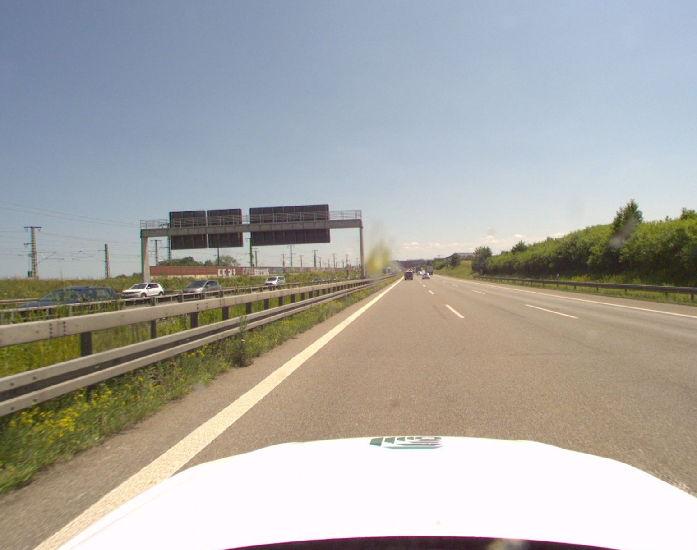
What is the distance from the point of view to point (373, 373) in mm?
6815

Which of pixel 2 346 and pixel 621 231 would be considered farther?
pixel 621 231

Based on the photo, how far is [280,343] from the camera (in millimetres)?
10026

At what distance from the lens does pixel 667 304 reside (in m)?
18.4

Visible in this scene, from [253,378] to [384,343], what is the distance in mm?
3662

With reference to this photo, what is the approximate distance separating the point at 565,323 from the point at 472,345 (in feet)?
17.1

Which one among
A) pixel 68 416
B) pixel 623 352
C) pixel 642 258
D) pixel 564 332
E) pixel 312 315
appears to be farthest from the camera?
pixel 642 258

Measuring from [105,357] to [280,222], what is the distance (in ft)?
151

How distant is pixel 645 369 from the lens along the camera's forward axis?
630 centimetres

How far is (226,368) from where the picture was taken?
7.28m

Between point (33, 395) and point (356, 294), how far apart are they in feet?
70.5

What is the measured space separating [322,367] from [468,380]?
252cm

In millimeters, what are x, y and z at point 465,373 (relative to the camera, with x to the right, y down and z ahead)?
(1837, 1500, 6605)

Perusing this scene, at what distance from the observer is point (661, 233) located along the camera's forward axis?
33.8m

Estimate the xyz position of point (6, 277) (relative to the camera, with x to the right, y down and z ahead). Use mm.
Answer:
(-29547, 229, 42165)

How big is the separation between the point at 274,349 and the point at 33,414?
526cm

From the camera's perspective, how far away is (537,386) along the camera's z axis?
5.68 meters

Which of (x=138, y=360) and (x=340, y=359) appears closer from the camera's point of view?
(x=138, y=360)

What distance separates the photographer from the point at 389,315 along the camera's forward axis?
54.4 ft

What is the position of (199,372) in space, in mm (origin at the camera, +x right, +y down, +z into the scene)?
(-2203, 1457, 6946)

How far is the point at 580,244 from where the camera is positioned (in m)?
52.8

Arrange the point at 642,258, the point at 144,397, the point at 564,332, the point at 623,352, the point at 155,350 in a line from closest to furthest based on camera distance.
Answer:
the point at 144,397
the point at 155,350
the point at 623,352
the point at 564,332
the point at 642,258

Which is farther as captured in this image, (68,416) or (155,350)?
(155,350)
